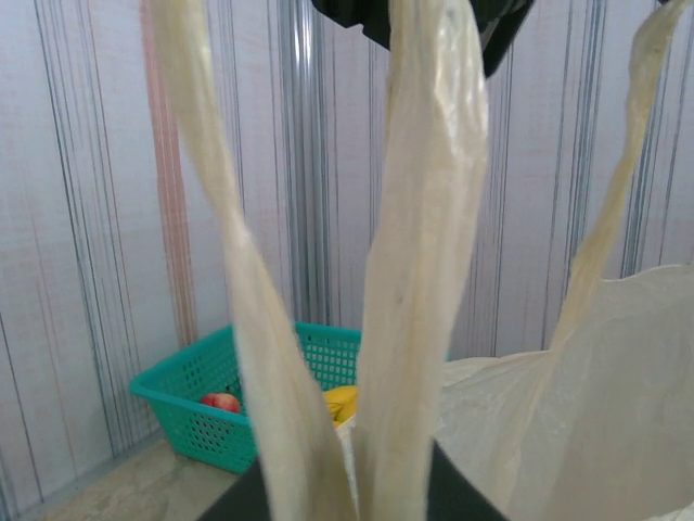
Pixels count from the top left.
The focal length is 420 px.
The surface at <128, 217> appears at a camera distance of 0.556 m.
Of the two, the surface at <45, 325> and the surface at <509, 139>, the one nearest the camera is the surface at <45, 325>.
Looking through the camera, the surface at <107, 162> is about 0.526 m away.
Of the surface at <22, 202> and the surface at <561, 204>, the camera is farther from the surface at <561, 204>.
